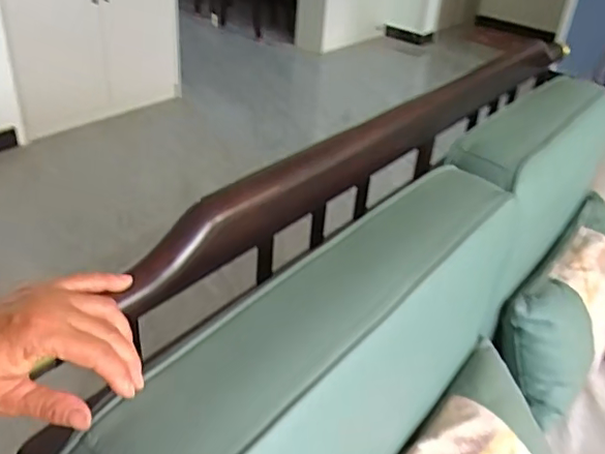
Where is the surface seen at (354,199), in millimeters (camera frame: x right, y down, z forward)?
(62, -34, 690)

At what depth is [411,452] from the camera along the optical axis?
2.458 feet

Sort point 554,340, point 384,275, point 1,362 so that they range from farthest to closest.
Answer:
point 554,340 > point 384,275 > point 1,362

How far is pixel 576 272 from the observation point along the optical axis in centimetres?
107.4

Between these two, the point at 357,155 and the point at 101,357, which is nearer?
the point at 101,357

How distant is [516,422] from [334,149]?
1.606 ft

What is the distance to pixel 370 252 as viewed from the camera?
0.584 m

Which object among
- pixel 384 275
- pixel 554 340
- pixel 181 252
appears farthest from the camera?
pixel 554 340

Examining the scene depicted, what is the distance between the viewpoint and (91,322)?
1.376 ft

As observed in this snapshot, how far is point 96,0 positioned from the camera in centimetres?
248.7

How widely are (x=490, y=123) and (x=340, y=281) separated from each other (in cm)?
51.9

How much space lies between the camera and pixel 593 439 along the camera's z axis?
40.83 inches

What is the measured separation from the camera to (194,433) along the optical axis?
42.2 cm

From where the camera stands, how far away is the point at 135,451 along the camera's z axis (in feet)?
1.364

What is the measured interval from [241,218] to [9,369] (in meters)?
0.229

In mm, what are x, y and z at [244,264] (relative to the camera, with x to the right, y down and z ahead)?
(-56, 37, 573)

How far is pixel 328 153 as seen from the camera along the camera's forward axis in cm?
63.5

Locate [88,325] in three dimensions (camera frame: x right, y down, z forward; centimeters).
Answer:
(-14.9, 6.8, 41.5)

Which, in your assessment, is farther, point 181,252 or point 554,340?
point 554,340

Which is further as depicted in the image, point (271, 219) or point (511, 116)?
point (511, 116)

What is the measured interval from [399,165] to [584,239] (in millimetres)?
620

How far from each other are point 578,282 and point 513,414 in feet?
1.228

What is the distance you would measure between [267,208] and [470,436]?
0.447 metres
